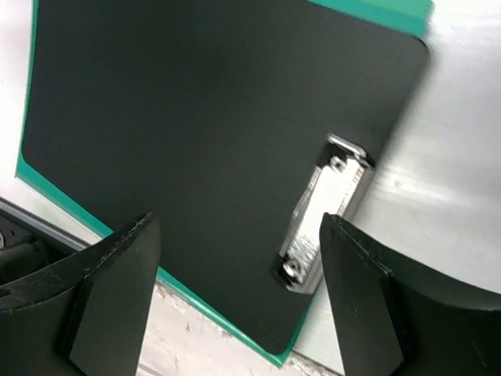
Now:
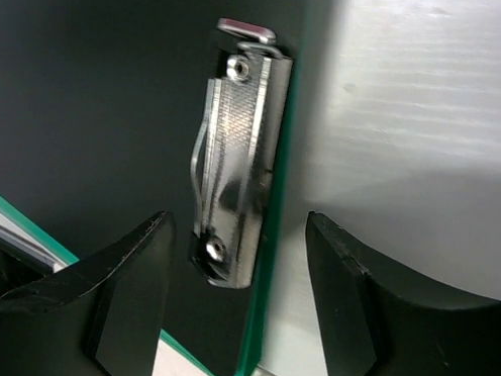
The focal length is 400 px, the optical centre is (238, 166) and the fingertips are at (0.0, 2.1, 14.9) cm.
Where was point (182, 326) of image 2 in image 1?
[244, 318]
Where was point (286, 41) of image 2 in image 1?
[372, 159]
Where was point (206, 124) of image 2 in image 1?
[309, 192]
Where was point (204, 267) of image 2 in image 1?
[284, 278]
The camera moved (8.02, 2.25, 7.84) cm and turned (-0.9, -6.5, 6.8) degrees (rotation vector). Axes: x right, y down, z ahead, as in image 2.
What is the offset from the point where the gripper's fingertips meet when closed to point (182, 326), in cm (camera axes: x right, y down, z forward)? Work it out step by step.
Same point in image 1: (244, 318)
Lens distortion: small
Without the rotation = (244, 318) rotated by (0.9, 6.5, -6.8) degrees = (307, 308)
Disparity in x = 307 - 182 = 125 px
Pixels from centre = 307 - 238 = 69 px
Depth = (focal length × move right - pixels from centre × move ahead) / disparity = (400 × 8.02 - 69 × 7.84) / 125 = (3208 - 540.96) / 125 = 2667.04 / 125 = 21.3 cm
Right of the camera = (x - centre x) × depth / focal length = (182 - 238) × 21.3 / 400 = -3.0 cm
Down from the camera = (y - centre y) × depth / focal length = (326 - 166) × 21.3 / 400 = 8.5 cm
Offset = (right, down, depth) - fingertips = (-3.0, 8.5, 21.3) - (0.0, 2.1, 14.9) = (-3.0, 6.4, 6.4) cm
Between the fingers? no
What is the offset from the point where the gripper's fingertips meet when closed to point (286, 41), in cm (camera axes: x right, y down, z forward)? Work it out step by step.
Same point in image 1: (372, 159)
Lens distortion: small
Without the rotation = (372, 159) rotated by (0.9, 6.5, -6.8) degrees = (422, 133)
Disparity in x = 422 - 286 = 136 px
Pixels from centre = 422 - 238 = 184 px
Depth = (focal length × move right - pixels from centre × move ahead) / disparity = (400 × 8.02 - 184 × 7.84) / 136 = (3208 - 1442.56) / 136 = 1765.44 / 136 = 13.0 cm
Right of the camera = (x - centre x) × depth / focal length = (286 - 238) × 13.0 / 400 = 1.6 cm
Down from the camera = (y - centre y) × depth / focal length = (41 - 166) × 13.0 / 400 = -4.1 cm
Offset = (right, down, depth) - fingertips = (1.6, -4.1, 13.0) - (0.0, 2.1, 14.9) = (1.6, -6.2, -1.9) cm
Between the fingers? no
